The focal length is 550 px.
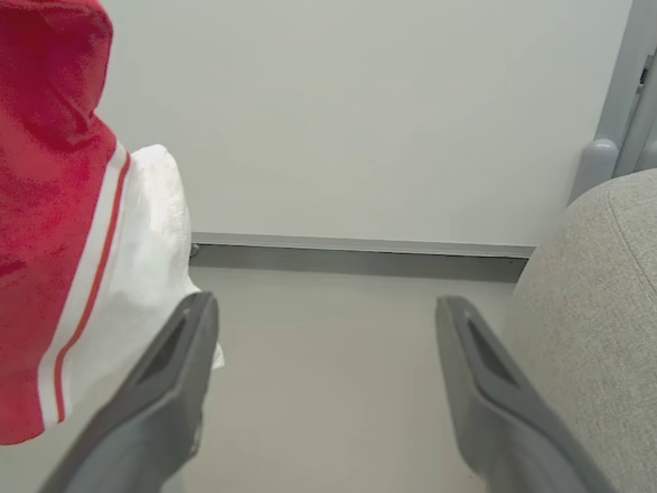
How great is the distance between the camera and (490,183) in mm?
702

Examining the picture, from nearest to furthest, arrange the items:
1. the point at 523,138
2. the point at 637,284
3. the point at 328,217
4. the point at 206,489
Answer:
the point at 637,284, the point at 206,489, the point at 523,138, the point at 328,217

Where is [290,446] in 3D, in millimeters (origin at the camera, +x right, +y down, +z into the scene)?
(-42, 222, 601)

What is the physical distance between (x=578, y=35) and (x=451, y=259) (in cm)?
36.9

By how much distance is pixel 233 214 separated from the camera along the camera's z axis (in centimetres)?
77.1

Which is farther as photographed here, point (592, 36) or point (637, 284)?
point (592, 36)

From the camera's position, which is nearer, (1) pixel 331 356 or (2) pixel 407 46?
(2) pixel 407 46

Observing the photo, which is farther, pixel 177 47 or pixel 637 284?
pixel 177 47

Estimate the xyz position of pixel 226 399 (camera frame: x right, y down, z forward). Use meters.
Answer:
(-0.123, 0.185, 0.651)

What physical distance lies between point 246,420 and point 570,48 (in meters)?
0.545

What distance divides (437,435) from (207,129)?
46.0cm

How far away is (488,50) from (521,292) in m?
0.293

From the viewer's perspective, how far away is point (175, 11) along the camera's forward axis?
61.4 cm

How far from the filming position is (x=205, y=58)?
64.4 cm

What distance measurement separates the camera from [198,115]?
686mm

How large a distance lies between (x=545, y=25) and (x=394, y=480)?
0.502 m

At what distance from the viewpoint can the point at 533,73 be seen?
620 mm

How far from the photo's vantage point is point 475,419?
0.082 meters

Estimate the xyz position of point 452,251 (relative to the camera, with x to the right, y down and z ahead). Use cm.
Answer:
(17.2, 0.8, 77.0)

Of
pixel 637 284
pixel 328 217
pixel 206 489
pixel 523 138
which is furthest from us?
pixel 328 217

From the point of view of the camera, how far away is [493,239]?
751mm

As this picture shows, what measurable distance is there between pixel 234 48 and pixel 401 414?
0.462m

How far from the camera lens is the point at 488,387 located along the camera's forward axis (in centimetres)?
8.1
